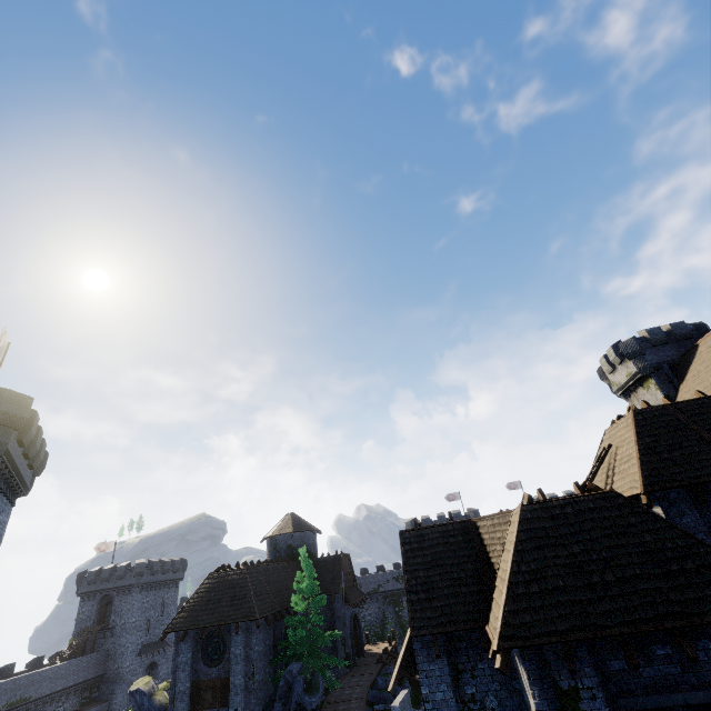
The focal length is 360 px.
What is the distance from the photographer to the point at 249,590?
2548 cm

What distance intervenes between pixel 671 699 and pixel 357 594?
3407 centimetres

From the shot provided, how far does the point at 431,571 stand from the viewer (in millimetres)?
13367

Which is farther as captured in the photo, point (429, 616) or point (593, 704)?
point (429, 616)

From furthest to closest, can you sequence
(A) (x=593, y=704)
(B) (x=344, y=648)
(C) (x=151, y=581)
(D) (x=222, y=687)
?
1. (C) (x=151, y=581)
2. (B) (x=344, y=648)
3. (D) (x=222, y=687)
4. (A) (x=593, y=704)

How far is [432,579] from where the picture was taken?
13109 millimetres

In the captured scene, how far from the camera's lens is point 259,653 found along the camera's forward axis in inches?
936

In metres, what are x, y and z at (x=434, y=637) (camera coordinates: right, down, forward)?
(2.61, 9.24, 11.66)

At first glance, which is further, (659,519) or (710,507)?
(710,507)

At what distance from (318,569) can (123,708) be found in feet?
120

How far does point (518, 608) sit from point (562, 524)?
3029 mm

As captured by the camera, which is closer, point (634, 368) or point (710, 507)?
point (710, 507)

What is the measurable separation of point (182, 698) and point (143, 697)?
114 inches

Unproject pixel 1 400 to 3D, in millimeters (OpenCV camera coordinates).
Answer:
(-18180, 2312, 18266)

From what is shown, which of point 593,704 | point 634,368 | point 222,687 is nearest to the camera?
point 593,704

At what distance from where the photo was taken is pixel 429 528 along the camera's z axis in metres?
14.9

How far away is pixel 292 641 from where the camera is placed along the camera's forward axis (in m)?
24.4

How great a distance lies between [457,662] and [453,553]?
321 centimetres

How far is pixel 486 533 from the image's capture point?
13.8 m

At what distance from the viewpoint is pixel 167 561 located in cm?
5838

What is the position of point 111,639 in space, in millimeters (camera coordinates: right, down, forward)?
(-34576, 40246, 50406)

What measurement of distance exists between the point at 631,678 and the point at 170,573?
6911 centimetres

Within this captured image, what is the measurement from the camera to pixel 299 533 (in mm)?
38062
